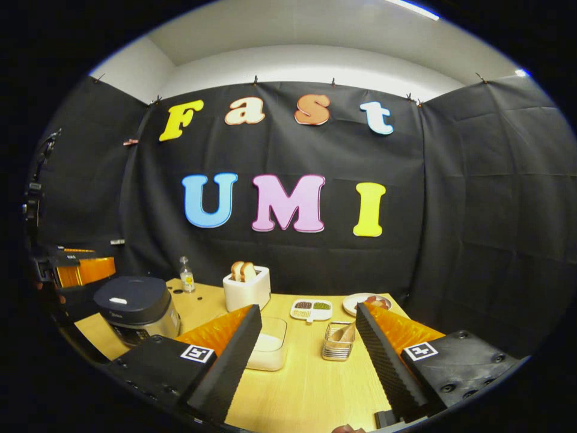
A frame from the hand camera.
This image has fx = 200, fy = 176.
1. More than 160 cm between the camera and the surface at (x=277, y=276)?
no
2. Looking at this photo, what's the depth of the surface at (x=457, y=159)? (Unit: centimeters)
73.9 cm
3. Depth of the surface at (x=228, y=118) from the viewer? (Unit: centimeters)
95.4 cm
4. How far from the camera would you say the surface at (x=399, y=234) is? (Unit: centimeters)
93.2 cm
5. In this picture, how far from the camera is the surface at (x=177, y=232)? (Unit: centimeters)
94.3 cm
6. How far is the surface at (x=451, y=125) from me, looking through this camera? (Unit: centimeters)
75.8 cm
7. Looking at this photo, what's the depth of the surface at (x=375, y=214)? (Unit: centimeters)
93.9 cm
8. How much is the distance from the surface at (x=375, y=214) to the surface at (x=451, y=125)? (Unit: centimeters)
89.0 cm
